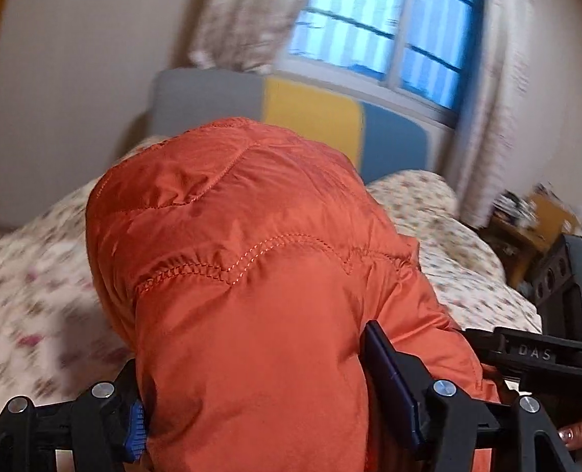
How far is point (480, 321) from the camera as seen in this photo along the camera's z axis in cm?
49.1

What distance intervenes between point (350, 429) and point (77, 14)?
5.161 ft

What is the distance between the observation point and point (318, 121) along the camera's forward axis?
106.8 centimetres

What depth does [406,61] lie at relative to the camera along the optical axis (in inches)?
60.01

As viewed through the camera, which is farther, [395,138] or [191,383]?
[395,138]

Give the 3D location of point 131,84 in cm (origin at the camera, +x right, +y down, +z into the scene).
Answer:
(-64.8, -63.7, 108.0)

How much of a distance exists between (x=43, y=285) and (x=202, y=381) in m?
0.357

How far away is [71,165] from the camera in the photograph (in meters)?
1.142

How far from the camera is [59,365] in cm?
21.8

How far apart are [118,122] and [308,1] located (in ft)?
3.047

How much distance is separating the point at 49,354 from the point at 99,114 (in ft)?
4.018

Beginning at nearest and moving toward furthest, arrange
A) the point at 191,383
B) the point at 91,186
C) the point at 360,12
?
the point at 191,383, the point at 91,186, the point at 360,12

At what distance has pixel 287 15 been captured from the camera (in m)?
0.992

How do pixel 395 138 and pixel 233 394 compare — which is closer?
pixel 233 394

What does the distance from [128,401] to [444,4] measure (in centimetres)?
220.3

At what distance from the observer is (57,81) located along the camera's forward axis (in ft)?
3.179

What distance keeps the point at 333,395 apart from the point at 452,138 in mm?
1789

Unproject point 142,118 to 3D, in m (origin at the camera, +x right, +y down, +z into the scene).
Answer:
(-0.613, -0.500, 1.153)

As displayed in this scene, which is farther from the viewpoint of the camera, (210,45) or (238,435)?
(210,45)

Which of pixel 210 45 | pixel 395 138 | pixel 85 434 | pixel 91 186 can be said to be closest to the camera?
pixel 85 434

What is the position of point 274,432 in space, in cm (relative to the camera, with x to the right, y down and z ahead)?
(-0.4, 5.2, 7.1)

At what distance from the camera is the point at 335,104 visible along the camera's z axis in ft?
3.597

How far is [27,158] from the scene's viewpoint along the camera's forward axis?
106.0 cm
